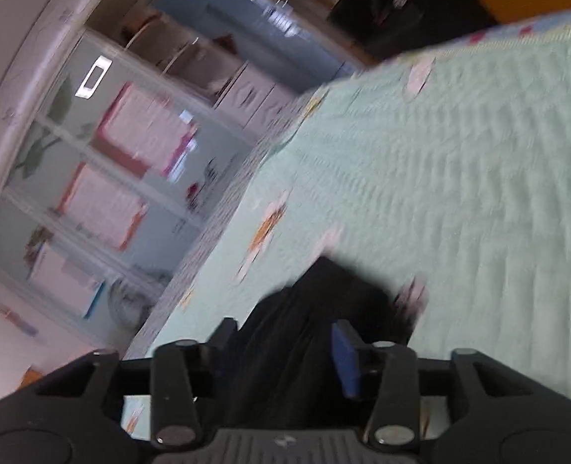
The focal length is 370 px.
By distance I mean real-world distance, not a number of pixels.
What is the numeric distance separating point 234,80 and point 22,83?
1582 millimetres

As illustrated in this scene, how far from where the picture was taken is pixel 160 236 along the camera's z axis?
260.4 centimetres

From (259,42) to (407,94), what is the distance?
2543mm

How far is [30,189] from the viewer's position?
235.4 cm

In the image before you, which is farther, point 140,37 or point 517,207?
point 140,37

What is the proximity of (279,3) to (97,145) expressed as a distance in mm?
1613

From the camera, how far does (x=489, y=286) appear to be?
5.57 inches

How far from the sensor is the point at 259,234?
584 millimetres

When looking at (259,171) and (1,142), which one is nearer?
(259,171)

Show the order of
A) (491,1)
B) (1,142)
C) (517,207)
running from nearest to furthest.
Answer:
(517,207) < (491,1) < (1,142)

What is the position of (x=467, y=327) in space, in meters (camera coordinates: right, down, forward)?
(0.077, 0.040, 0.142)

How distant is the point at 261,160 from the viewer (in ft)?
3.353

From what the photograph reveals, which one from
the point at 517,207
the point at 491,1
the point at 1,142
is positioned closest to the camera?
the point at 517,207

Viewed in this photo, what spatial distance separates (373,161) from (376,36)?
1.340m

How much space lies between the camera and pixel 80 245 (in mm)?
2519

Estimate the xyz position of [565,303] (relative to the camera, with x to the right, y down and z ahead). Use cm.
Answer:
(9.7, 2.4, 10.2)

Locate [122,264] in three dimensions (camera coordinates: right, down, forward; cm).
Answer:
(-122.2, 23.9, 261.4)

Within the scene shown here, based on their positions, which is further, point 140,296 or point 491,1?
point 140,296

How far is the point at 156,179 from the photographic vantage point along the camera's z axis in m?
2.483

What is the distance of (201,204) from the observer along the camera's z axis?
8.442 feet

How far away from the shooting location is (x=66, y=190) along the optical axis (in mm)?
2406

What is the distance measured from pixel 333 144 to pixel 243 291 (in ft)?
0.751
